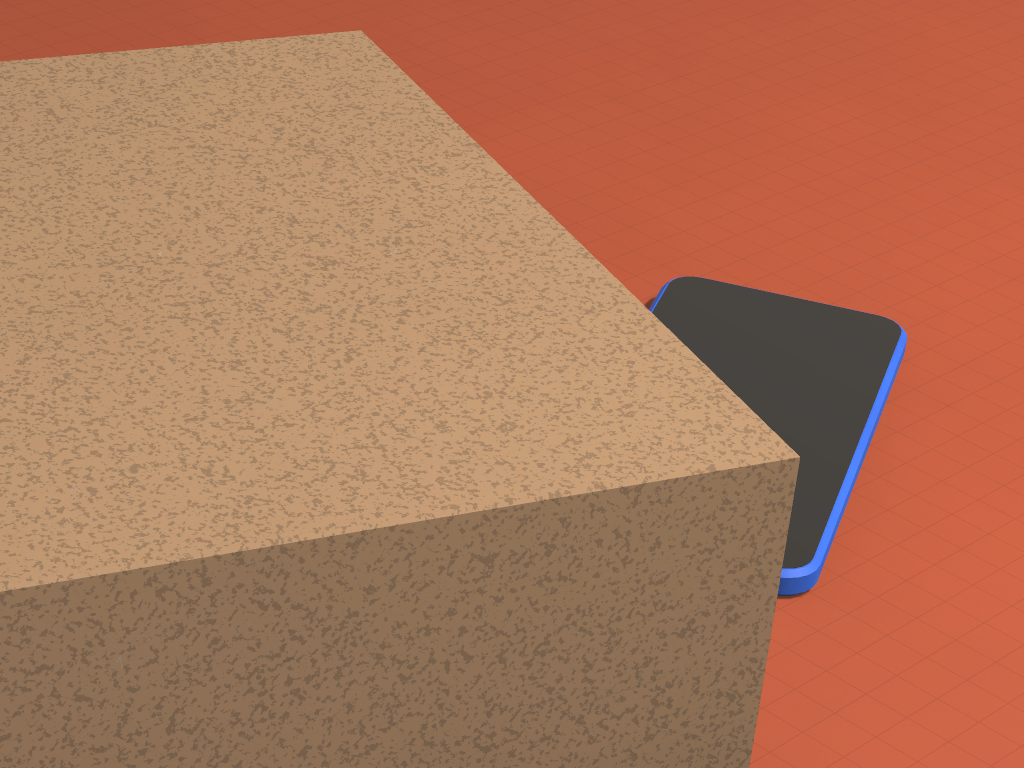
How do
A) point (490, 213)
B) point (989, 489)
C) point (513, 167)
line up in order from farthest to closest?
1. point (513, 167)
2. point (989, 489)
3. point (490, 213)

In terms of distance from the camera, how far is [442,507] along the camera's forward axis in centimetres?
52.8

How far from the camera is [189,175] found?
0.65 m

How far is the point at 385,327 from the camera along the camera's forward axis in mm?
590

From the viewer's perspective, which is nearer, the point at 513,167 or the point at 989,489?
the point at 989,489

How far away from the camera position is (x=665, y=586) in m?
0.56

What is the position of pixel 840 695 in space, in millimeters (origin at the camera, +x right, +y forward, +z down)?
(79, 660, 75)

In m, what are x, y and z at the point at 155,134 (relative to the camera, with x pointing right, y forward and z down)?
(-0.087, 0.667, -0.061)

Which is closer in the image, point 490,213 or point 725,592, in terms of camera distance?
point 725,592

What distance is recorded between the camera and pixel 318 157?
664mm

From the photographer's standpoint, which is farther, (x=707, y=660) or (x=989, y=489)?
(x=989, y=489)

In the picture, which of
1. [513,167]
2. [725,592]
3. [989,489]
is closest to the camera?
[725,592]

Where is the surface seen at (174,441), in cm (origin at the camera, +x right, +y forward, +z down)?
(-6.6, 54.0, 1.1)

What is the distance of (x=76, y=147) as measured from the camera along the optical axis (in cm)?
65.6

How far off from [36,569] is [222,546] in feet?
0.11

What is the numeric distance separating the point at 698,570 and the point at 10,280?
0.531 feet

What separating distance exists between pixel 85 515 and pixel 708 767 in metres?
0.16

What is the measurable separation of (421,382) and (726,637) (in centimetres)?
8.3

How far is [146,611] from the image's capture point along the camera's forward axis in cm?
50.6

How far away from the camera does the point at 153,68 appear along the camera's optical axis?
70.3 centimetres

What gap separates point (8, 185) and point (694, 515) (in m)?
0.19

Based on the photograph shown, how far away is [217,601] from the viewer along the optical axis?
51.2 cm

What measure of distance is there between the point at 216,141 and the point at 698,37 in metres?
0.40
